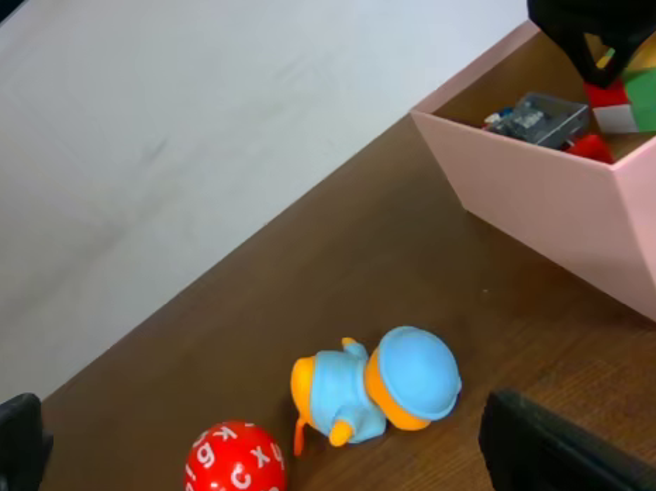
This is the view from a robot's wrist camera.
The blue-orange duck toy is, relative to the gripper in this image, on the right.
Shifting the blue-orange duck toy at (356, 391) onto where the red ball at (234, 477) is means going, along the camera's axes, 0.073 m left, 0.045 m down and 0.015 m back.
